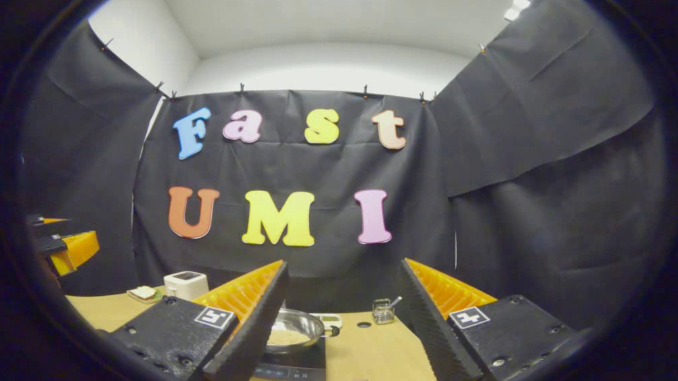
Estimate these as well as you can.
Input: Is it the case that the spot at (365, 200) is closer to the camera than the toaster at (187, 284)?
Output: no
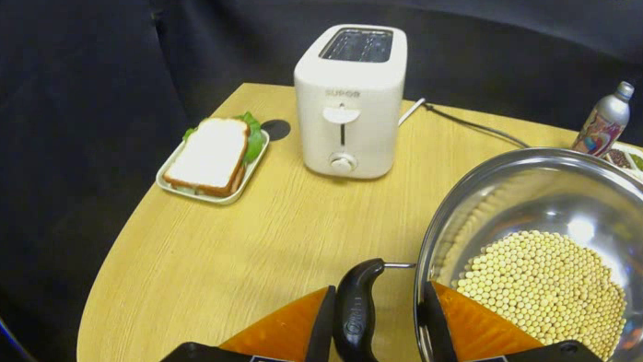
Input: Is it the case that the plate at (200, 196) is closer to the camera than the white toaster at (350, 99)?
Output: no
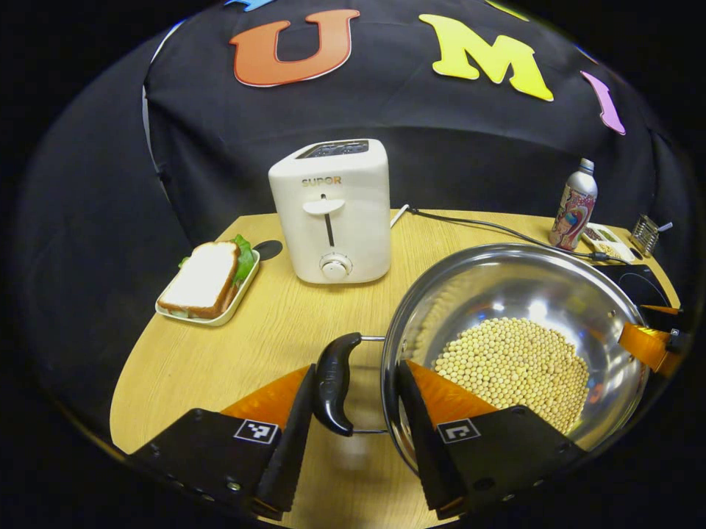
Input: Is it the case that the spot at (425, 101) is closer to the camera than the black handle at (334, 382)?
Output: no
